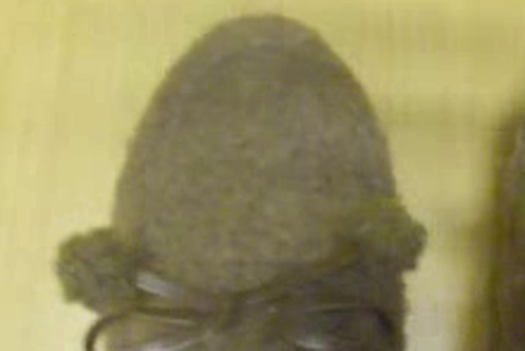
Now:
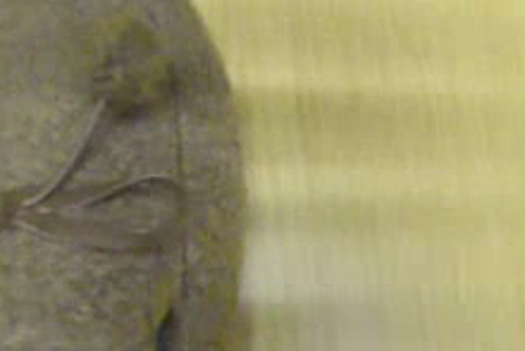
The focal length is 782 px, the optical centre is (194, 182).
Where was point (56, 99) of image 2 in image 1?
out of view
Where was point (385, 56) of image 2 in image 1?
out of view
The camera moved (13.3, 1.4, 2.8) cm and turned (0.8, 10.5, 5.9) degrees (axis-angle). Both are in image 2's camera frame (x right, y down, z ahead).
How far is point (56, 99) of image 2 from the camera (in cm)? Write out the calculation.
Same point in image 1: out of view, so can't triangulate
Depth ~ 17.6 cm
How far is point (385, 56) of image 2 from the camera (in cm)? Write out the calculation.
Same point in image 1: out of view, so can't triangulate
Depth ~ 26.3 cm
